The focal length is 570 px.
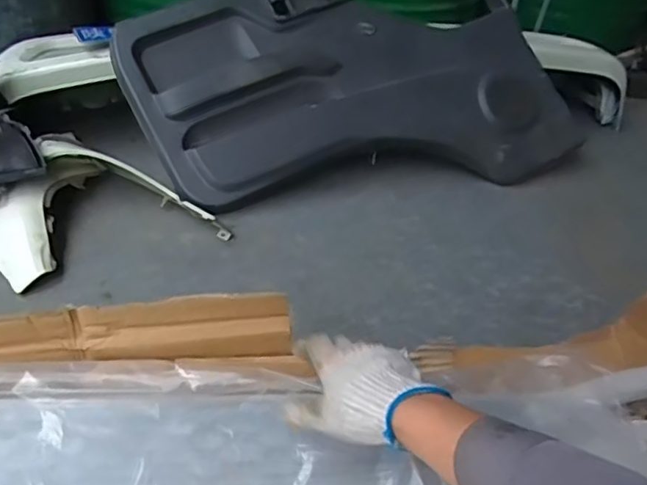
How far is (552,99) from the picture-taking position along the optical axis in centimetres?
135.2

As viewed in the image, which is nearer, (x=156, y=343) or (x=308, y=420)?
(x=308, y=420)

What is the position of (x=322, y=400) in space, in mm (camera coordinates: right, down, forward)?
(-1, 136, 490)

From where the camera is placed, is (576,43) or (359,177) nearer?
(359,177)

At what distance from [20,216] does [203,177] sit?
0.331 meters

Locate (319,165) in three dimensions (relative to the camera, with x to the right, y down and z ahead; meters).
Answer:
(-0.010, -0.163, 1.194)

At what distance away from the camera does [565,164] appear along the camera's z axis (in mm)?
1290

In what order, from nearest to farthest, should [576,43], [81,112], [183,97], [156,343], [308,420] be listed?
[308,420]
[156,343]
[183,97]
[81,112]
[576,43]

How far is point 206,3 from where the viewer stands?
121.4cm

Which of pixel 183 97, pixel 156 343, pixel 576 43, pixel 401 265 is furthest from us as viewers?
pixel 576 43

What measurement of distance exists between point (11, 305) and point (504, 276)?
2.788ft

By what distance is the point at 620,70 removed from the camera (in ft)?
4.983

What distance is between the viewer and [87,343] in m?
0.576

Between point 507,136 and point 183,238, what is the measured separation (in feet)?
2.496

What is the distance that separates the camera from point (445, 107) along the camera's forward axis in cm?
126.6

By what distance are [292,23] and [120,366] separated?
96.9cm

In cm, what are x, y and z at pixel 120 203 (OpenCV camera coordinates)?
(-40.7, -7.8, 112.3)

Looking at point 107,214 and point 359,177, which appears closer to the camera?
point 107,214

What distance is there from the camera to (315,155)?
3.897 feet

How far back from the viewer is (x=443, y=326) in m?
0.909

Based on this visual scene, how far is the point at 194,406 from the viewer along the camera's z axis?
1.735 feet

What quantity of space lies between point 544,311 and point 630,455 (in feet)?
1.388

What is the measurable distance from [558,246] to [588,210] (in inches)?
4.83
